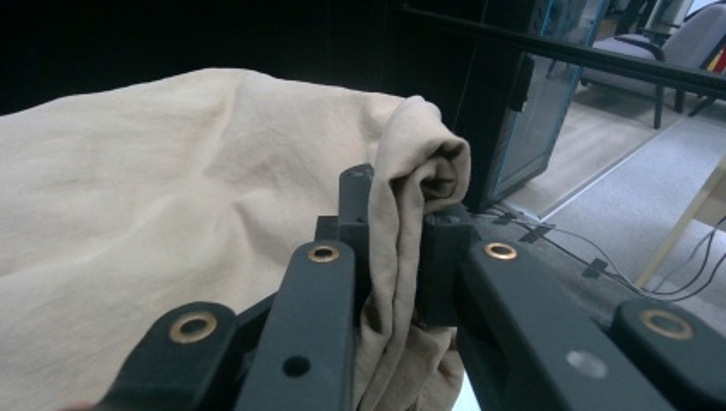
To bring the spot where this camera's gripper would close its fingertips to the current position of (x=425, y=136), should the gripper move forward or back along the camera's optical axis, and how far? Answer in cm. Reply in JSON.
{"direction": "back", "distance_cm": 3.1}

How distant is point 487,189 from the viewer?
154.2 centimetres

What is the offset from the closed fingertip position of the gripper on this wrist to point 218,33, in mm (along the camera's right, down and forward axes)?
(-372, -440, 821)

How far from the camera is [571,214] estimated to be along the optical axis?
5.734 ft

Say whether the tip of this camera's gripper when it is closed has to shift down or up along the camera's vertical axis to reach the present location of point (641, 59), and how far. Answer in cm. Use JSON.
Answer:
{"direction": "up", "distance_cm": 30.7}

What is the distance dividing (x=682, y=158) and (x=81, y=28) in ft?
9.73

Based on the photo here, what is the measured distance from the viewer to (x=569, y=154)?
88.66 inches

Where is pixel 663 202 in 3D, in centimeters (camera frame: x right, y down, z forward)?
(151.2, -1.1, 185.6)

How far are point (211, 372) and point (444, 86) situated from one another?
128.0 cm

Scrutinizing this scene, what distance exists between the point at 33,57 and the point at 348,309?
96.5 centimetres

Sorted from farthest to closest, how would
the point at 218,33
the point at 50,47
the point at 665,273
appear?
the point at 665,273
the point at 218,33
the point at 50,47

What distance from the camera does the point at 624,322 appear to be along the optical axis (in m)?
0.06

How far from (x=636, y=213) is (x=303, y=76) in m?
1.68

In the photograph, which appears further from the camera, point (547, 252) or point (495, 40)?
point (547, 252)

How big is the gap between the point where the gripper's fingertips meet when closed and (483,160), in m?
1.43

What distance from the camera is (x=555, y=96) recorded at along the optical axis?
5.126 feet

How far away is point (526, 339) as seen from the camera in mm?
54

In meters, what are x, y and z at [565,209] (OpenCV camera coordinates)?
(0.976, 0.022, 1.781)

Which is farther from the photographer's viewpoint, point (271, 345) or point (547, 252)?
point (547, 252)

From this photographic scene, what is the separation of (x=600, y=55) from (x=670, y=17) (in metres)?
3.08

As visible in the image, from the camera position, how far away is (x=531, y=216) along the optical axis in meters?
1.72

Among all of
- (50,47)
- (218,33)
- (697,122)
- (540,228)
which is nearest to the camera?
(50,47)

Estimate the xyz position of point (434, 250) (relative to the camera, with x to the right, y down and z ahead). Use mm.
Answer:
(15, 10, 80)

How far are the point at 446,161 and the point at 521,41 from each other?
100.1cm

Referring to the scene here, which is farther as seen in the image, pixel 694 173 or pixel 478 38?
pixel 694 173

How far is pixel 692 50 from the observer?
2490mm

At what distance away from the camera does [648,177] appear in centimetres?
206.7
